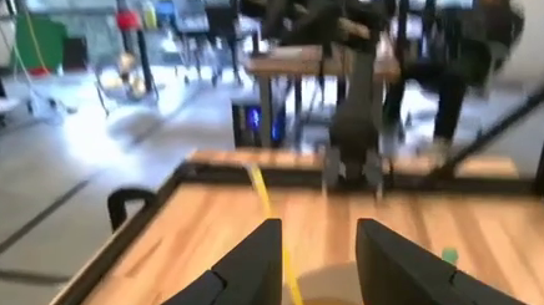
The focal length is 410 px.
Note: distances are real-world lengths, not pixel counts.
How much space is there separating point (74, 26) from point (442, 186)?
4.932 metres

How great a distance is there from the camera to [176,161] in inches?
121.43

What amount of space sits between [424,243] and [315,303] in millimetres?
388

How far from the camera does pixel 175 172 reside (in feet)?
2.917

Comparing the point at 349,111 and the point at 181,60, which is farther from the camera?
the point at 181,60

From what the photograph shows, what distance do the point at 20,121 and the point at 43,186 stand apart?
1.710 meters

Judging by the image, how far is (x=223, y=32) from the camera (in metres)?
4.454

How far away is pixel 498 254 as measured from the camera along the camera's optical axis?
1.989 ft

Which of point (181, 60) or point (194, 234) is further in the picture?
point (181, 60)

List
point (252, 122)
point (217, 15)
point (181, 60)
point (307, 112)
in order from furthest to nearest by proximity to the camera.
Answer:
point (181, 60) > point (217, 15) > point (307, 112) > point (252, 122)

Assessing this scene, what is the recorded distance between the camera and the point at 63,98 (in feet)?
14.662

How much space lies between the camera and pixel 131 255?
2.115 ft

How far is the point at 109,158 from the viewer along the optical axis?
318.6cm

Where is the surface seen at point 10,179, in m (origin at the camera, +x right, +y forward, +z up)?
(-1.847, 2.888, -0.196)

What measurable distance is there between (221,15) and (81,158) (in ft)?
7.006

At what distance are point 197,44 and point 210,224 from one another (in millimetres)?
4270

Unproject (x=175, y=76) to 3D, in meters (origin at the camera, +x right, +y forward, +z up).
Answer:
(-1.142, 4.870, 0.898)

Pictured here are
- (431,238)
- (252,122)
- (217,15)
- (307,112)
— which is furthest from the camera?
(217,15)

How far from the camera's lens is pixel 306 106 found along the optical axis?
10.726 feet

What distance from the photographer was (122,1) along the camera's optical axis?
458.2 centimetres

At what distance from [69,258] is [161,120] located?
2.159 m

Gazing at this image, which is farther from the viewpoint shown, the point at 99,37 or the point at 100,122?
the point at 99,37

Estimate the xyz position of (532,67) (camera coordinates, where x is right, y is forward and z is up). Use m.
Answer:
(2.690, 4.099, 0.877)
